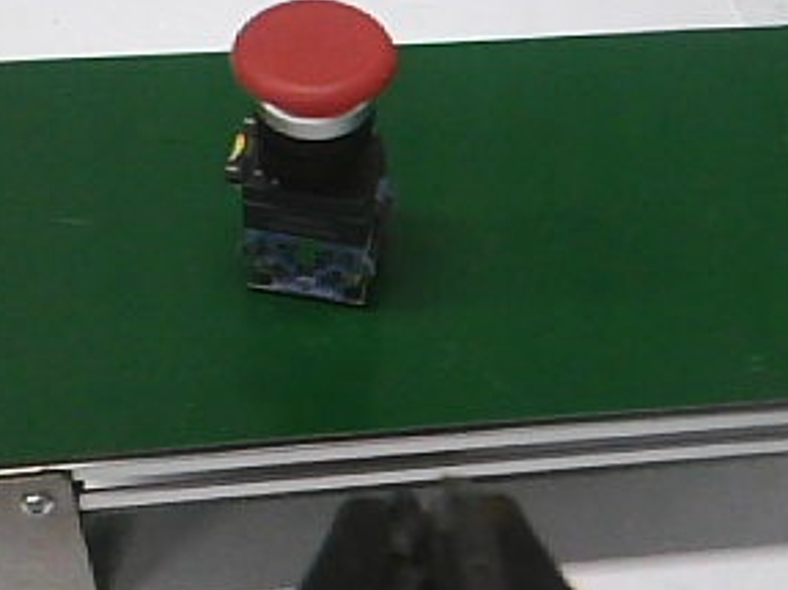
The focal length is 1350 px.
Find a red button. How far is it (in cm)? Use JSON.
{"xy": [308, 56], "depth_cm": 31.2}
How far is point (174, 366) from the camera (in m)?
0.342
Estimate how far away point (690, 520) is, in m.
0.404
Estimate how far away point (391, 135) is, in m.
0.403
